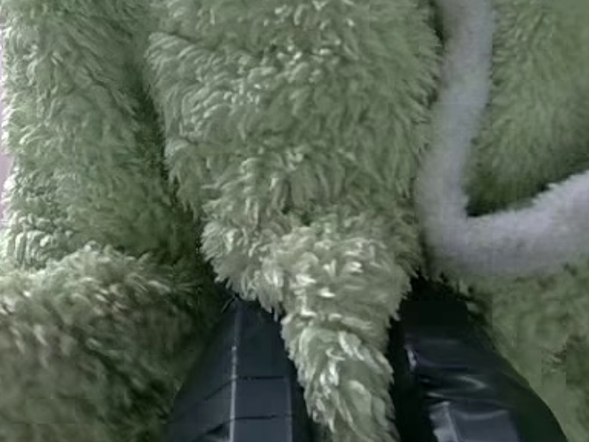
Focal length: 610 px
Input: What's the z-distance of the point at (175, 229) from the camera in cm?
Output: Depth: 9 cm.
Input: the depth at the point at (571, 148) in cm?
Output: 8 cm or so.
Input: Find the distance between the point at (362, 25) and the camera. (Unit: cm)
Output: It's roughly 7 cm from the lens.
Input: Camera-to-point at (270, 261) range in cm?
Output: Looks like 7 cm.
